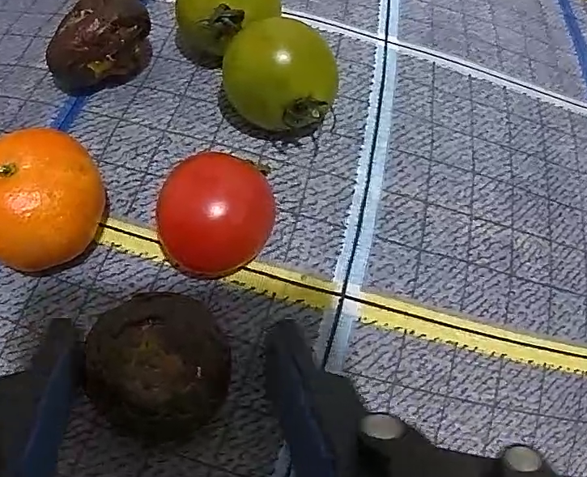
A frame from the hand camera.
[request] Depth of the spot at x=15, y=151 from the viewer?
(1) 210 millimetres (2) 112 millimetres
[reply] (2)
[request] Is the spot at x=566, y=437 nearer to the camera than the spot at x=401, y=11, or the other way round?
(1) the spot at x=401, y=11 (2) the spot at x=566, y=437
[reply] (2)
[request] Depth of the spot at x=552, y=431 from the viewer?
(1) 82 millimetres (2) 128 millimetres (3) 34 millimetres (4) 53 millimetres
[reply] (2)
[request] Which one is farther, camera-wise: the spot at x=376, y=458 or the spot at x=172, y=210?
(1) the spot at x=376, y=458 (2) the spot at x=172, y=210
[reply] (2)
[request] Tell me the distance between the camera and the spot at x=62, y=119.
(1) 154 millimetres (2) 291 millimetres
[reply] (1)
